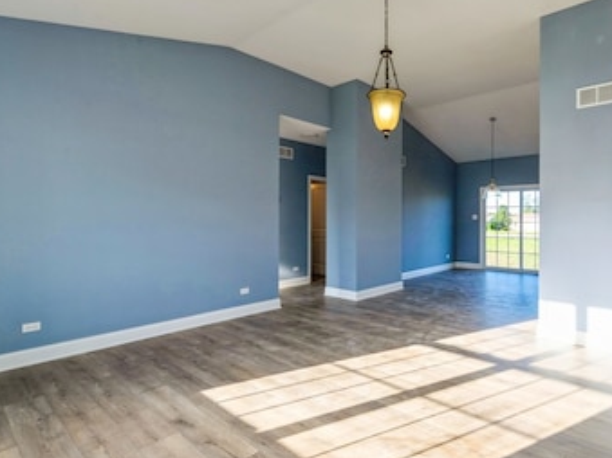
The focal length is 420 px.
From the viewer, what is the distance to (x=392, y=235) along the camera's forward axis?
7303mm

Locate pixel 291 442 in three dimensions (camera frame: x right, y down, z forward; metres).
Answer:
(-0.05, 1.26, 2.57)

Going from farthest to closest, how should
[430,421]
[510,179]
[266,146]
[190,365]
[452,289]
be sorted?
[510,179] > [452,289] > [266,146] > [190,365] > [430,421]

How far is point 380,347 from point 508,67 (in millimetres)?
4433

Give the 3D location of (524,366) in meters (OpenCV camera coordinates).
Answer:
(1.94, 1.22, 3.48)

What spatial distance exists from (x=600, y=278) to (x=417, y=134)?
6.41 metres

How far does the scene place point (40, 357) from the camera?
4322 millimetres

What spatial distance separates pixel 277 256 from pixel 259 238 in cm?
41

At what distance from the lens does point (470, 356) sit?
3.87m

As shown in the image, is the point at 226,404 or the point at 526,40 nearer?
the point at 226,404

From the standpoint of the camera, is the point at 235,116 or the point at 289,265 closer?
the point at 235,116

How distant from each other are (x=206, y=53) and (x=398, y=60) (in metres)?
2.53

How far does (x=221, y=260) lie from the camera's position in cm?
553

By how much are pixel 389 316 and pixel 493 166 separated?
6.27 m

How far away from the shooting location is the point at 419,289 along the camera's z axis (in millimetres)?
7572

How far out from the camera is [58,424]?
120 inches

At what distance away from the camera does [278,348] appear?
4.38m

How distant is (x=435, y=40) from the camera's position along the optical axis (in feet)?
16.4

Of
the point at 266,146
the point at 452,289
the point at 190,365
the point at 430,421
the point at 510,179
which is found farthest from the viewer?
the point at 510,179

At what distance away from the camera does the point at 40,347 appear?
14.2 ft

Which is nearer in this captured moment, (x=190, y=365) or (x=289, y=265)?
(x=190, y=365)

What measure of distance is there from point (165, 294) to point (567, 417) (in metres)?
4.15

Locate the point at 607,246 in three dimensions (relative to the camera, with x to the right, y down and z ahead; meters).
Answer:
(2.97, 0.17, 3.71)
